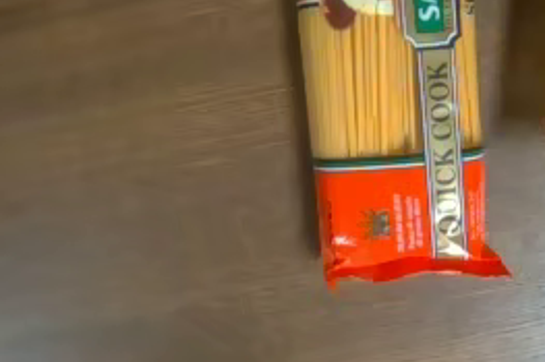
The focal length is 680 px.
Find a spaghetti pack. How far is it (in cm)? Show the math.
Position in the image: (394, 32)
Endpoints: (299, 40), (474, 22)
Size in pixels = sqrt((474 - 299)^2 + (40 - 22)^2) = 176 px
Real size ≈ 8.1 cm
Depth = focal length * real size / size in pixels = 680 * 8.1 / 176 = 31.3 cm
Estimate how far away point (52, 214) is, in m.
0.371
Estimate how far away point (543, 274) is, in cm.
34.7
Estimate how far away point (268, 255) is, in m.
0.361
